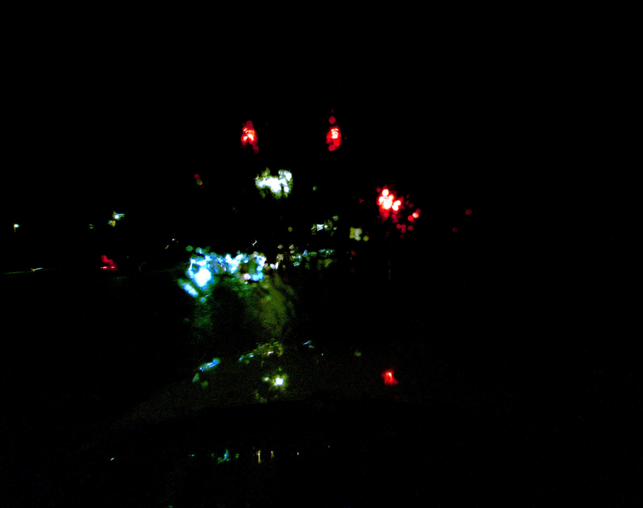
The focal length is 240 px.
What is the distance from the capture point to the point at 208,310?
6.61m

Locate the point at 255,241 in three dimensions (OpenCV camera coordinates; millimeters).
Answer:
(-5841, -887, 19917)

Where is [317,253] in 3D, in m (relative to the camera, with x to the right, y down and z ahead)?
(-2.61, 0.15, 70.85)

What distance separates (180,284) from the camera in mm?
12770

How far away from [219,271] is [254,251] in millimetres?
3051

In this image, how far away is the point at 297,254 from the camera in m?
57.3

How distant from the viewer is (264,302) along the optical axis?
761 cm

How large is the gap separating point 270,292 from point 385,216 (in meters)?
22.0

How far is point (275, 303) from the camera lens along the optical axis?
7.47m

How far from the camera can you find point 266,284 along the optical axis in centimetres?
1189

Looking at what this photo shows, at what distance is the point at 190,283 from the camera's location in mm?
12597

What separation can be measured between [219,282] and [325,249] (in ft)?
173

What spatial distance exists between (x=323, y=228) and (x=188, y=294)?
204 ft

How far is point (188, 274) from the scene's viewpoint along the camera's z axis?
24670mm

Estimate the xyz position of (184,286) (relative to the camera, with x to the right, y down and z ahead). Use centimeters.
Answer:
(-676, 160, 1151)

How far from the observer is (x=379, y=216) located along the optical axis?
978 cm

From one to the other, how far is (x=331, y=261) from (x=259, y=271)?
169 ft
